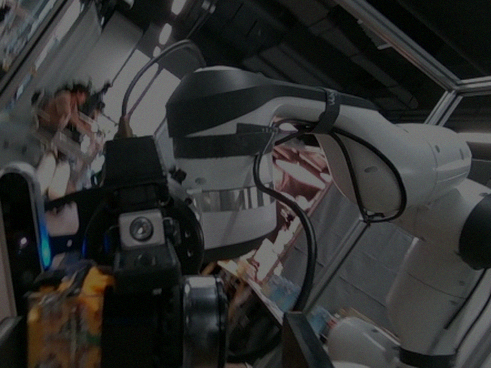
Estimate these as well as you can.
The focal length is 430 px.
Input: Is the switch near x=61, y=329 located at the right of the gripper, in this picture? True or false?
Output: false
